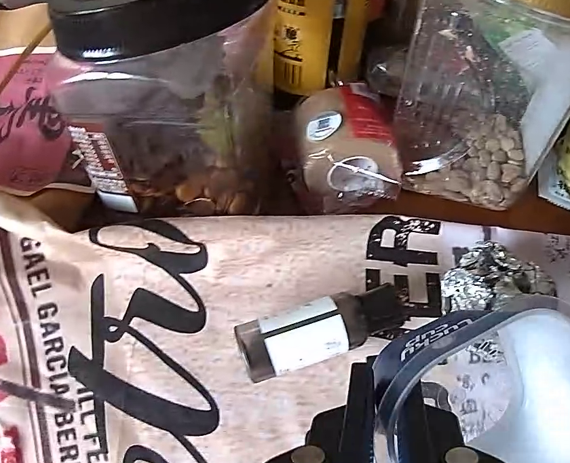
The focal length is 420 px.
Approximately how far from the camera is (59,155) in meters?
0.218

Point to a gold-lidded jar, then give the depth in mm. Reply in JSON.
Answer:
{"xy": [494, 71], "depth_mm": 168}

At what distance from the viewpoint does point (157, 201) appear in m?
0.193

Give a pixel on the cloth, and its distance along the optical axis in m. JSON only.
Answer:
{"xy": [169, 309], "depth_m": 0.207}

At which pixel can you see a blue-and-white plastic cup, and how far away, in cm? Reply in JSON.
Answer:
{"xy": [494, 377], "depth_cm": 17.8}

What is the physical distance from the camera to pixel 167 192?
191mm

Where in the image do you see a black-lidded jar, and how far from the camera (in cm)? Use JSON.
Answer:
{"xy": [161, 71], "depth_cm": 13.7}

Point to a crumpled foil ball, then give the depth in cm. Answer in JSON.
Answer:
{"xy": [494, 275], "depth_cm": 17.3}

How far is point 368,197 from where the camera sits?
0.740 ft

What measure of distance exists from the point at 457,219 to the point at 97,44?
210 mm

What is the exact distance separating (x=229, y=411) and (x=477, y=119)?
190 mm

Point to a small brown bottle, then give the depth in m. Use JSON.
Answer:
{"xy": [317, 332], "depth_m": 0.175}

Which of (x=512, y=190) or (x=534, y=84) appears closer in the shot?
(x=534, y=84)

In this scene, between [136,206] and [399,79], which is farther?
[399,79]

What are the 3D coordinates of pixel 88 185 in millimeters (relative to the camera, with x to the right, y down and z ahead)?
(-107, -26, 207)

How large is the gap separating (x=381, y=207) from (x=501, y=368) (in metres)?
0.113

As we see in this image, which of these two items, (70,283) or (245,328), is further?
(70,283)

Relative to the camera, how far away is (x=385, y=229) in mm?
221

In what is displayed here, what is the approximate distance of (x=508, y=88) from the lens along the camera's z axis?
17.4 centimetres

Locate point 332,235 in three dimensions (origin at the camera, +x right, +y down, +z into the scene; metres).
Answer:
(0.024, 0.002, 0.210)

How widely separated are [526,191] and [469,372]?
14.0 centimetres

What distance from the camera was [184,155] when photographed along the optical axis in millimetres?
181

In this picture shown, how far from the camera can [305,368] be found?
18.7 centimetres
